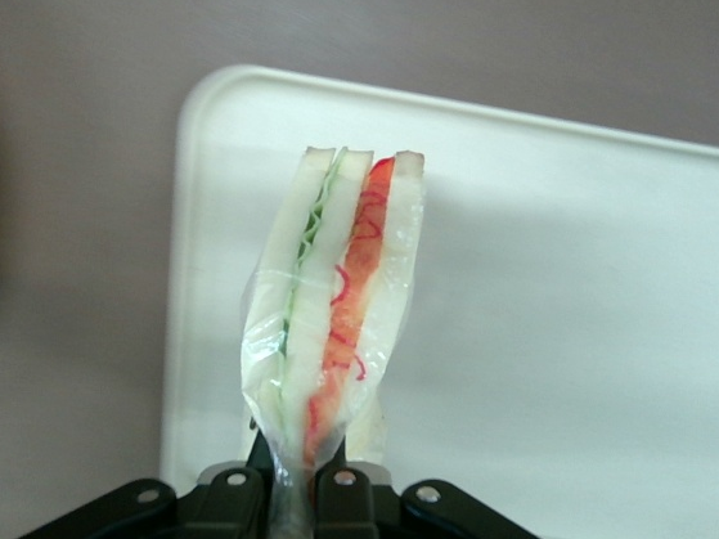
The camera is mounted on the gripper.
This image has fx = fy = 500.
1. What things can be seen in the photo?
A sandwich, a white tray, black gripper fingers and a plain grey-brown surface.
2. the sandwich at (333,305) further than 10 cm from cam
Yes.
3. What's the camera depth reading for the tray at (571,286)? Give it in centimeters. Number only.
27.1
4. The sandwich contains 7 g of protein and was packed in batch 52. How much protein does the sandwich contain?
The sandwich contains 7 g of protein.
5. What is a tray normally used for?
Holding or carrying items.
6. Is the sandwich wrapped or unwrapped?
The sandwich is wrapped in clear plastic.
